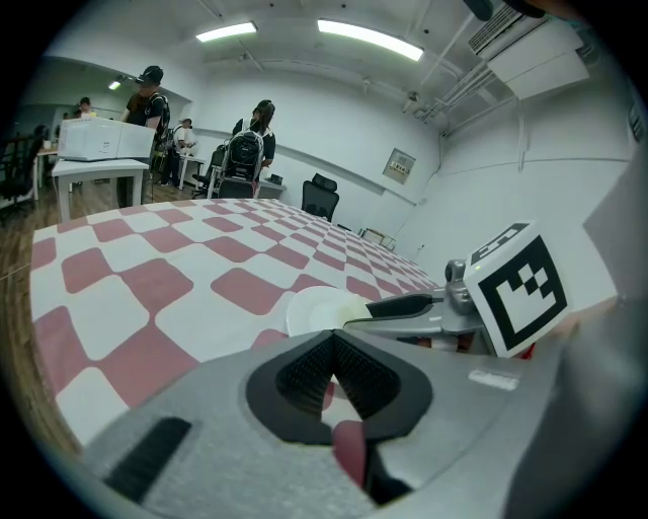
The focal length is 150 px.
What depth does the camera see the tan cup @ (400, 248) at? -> I'd need a view that shows the tan cup, and this one doesn't.
Range to the spot at pixel (334, 282)? -> From the viewpoint of this photo, the spot at pixel (334, 282) is 0.296 m away.
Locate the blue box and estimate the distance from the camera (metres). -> I can't find the blue box in this picture.
Estimate depth: the spot at pixel (431, 181). -> From where the picture was taken, the spot at pixel (431, 181) is about 2.374 m away.
Do you see a plate anywhere? (yes/no) -> Yes
